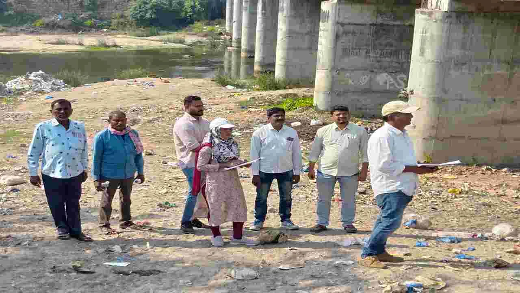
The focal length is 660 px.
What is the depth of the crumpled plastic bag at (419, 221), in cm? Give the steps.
Endpoints: (404, 219), (431, 224)
Real span ≈ 32.2 cm
Span in pixels = √((431 - 404)² + (224 - 219)²) = 27 px
Depth = focal length · real span / span in pixels = 660 · 32.2 / 27 = 787.1 cm
